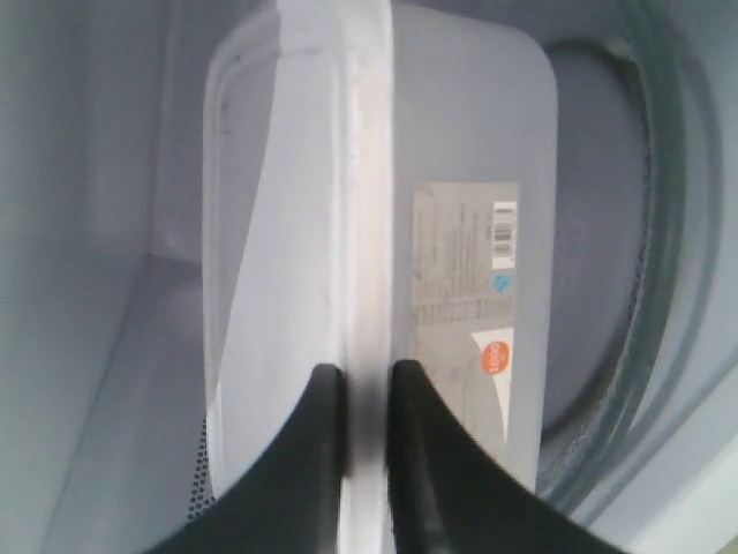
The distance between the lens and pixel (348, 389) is 4.1 inches.
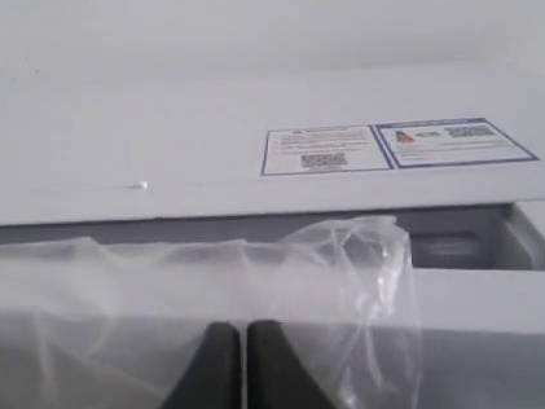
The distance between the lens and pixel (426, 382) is 5.0 inches.
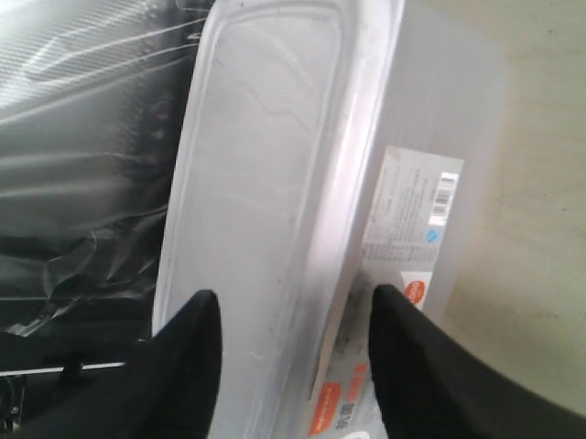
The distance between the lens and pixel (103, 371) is 10.3 inches.
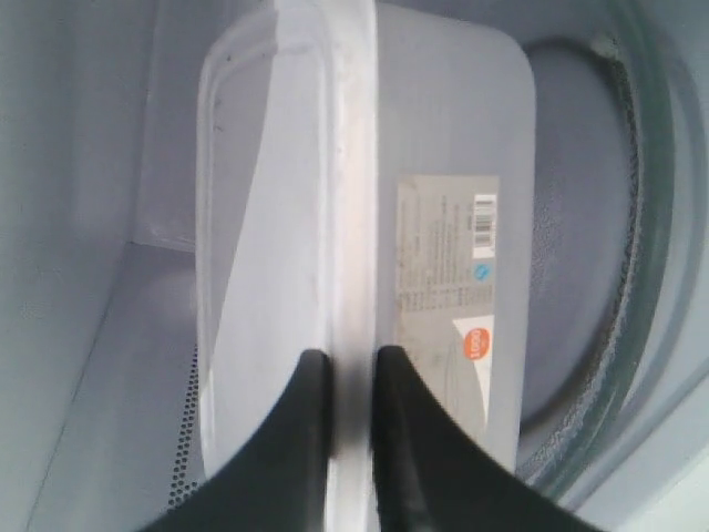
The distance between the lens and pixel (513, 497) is 2.6 inches.
